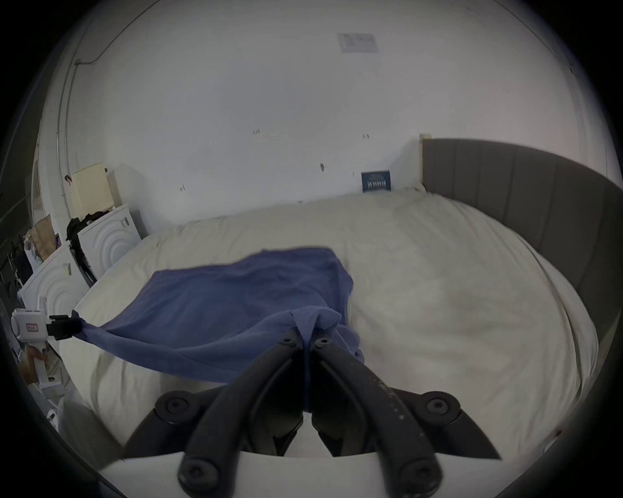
Operator: Which is further off, the surface at 230,268 or the surface at 276,242?
[A] the surface at 276,242
[B] the surface at 230,268
Robot: [A] the surface at 276,242
Operator: For the surface at 252,96 and the surface at 151,208, whose distance to the camera is larger?
[A] the surface at 151,208
[B] the surface at 252,96
Robot: [A] the surface at 151,208
Operator: I'd like to know the distance between the surface at 252,96 and the surface at 439,135.
[A] 114.9 cm
[B] 24.5 cm
[C] 53.1 cm
Robot: [A] 114.9 cm
Operator: what is distance of the surface at 439,135 to the camera
[A] 364.9 cm
[B] 173.0 cm
[C] 38.9 cm
[D] 82.1 cm
Robot: [D] 82.1 cm
Operator: camera to the surface at 420,105 distance pls
[A] 151.2 cm
[B] 74.6 cm
Robot: [B] 74.6 cm
